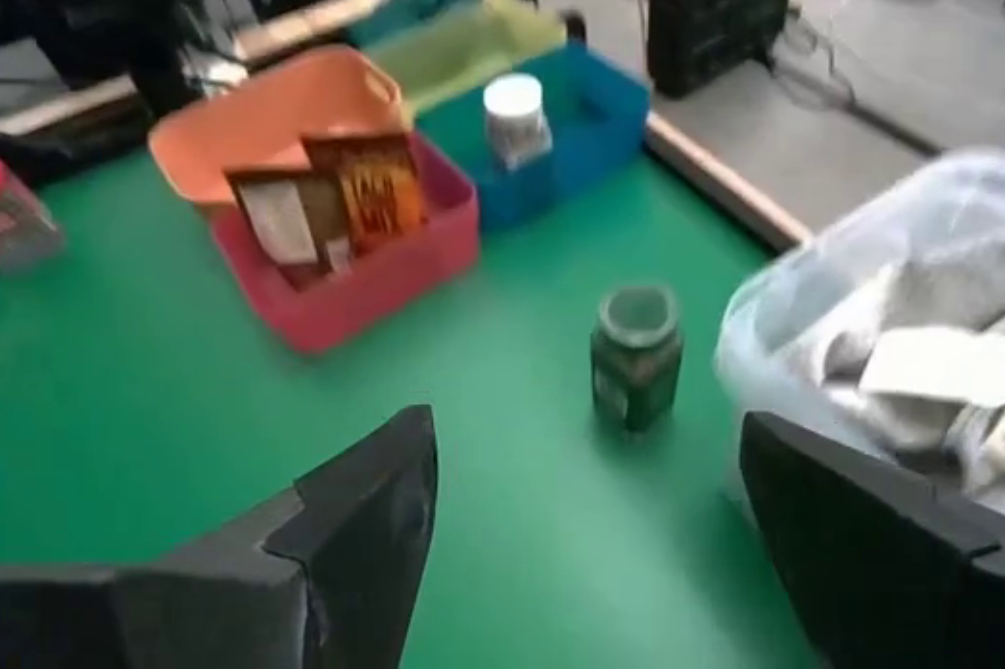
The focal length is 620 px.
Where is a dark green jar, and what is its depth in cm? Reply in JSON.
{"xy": [635, 336], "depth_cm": 33.2}
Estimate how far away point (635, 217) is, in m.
0.54
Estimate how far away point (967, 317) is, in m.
0.25
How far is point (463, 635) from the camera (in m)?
0.35
